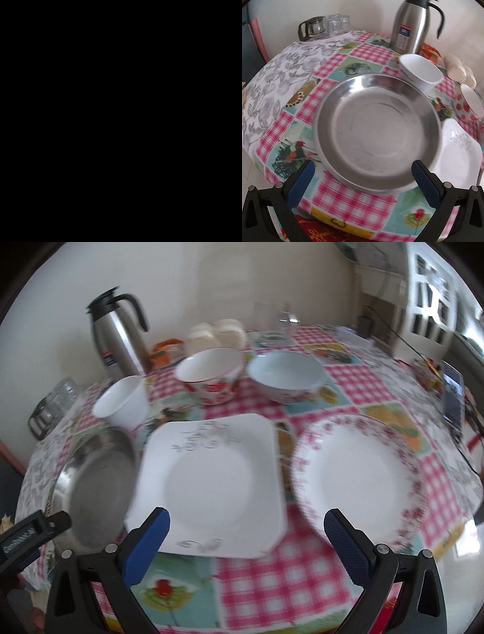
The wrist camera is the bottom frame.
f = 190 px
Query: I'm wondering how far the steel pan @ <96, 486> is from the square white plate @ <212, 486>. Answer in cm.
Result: 20.3 centimeters
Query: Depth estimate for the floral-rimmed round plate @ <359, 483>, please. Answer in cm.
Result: 18.2 centimeters
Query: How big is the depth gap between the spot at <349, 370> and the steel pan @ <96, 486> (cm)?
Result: 8.4 centimeters
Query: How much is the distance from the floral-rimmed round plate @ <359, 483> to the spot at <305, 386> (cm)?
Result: 15.3 centimeters
